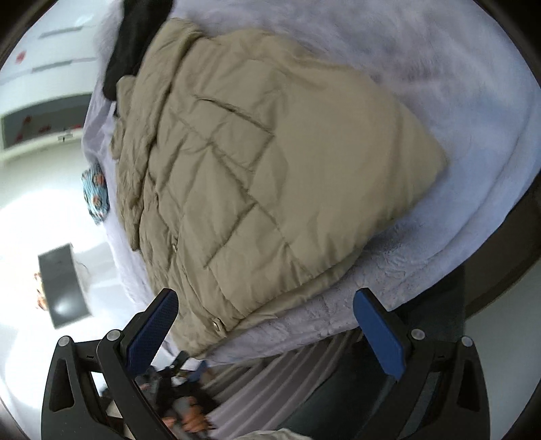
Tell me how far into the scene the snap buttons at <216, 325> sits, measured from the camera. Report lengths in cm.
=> ~22.2 cm
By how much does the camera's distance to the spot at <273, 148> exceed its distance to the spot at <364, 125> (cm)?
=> ~4.3 cm
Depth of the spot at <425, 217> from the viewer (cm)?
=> ~10.6 cm
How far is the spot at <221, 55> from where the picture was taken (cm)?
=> ~15.2 cm
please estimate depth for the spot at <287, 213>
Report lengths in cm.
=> ~13.2 cm
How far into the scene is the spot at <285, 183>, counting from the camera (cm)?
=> ~13.0 cm
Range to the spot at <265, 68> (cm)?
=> ~12.5 cm
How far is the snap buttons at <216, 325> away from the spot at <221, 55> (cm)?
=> ~29.5 cm
